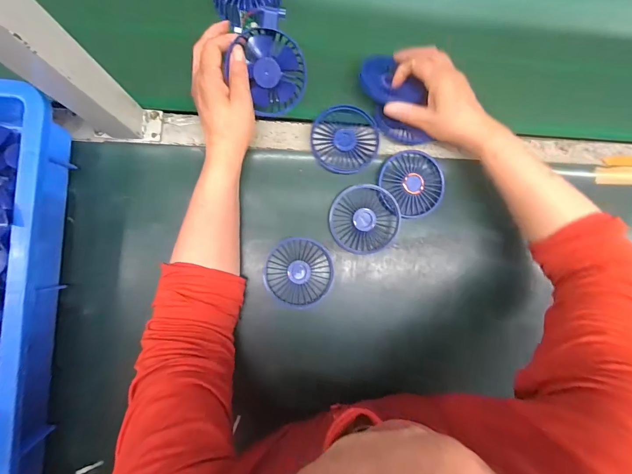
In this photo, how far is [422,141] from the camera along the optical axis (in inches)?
16.20

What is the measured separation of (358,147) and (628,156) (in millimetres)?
389

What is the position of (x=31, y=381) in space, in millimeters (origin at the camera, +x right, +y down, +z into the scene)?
(-293, 149, 323)

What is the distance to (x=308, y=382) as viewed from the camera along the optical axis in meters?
0.439

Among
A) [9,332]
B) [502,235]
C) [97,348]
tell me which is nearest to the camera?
[9,332]

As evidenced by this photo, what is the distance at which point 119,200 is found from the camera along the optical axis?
0.405 m

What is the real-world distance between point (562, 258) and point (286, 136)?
13.92 inches

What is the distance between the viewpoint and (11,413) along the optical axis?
293mm

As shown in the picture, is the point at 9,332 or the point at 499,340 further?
the point at 499,340

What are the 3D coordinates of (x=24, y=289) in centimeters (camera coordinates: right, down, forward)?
(-28.5, 5.1, 30.7)

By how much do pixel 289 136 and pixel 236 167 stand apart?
0.297ft

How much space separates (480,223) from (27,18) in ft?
1.709

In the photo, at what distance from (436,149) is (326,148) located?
0.496 ft

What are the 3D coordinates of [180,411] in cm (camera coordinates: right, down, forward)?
(-11.2, 14.4, 25.9)

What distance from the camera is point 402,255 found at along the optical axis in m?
0.417

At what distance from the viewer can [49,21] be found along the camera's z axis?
0.238 metres

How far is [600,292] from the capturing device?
284 millimetres

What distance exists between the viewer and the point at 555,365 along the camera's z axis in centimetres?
24.7

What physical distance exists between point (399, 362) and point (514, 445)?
24.7 cm

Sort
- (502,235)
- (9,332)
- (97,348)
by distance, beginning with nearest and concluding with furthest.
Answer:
(9,332) < (97,348) < (502,235)

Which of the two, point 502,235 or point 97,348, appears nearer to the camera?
point 97,348

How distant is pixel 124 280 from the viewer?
406 mm

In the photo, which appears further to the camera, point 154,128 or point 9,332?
point 154,128
